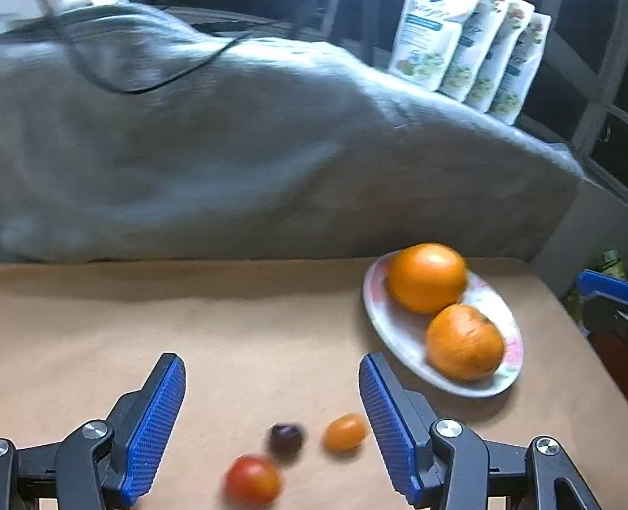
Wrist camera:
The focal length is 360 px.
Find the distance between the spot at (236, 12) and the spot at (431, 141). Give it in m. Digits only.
0.769
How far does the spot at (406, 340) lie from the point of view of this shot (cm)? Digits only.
30.4
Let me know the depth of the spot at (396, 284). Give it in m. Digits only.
0.318
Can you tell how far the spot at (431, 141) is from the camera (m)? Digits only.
0.297
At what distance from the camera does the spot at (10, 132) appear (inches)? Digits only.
6.7
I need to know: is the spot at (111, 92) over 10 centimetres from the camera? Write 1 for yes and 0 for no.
1
